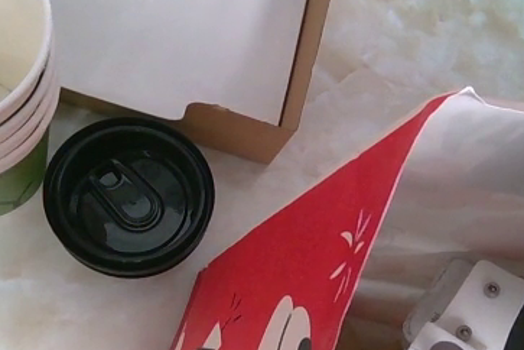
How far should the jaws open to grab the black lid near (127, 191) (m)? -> 0.089 m.
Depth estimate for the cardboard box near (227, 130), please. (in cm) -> 33.3 cm.
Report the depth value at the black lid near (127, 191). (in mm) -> 323 mm.
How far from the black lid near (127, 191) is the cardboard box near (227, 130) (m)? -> 0.067 m.
